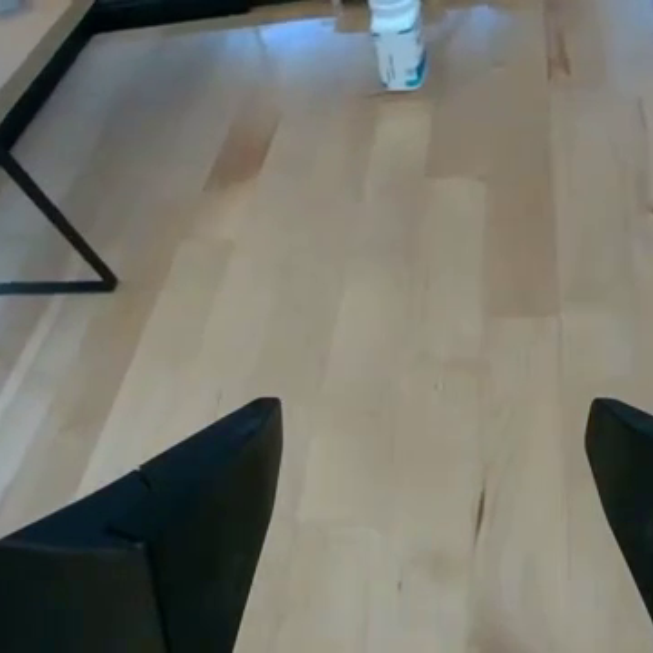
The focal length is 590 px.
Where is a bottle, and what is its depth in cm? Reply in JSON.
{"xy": [396, 38], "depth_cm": 48.0}
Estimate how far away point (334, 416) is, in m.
0.347
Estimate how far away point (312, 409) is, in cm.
35.4
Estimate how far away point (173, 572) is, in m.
0.068
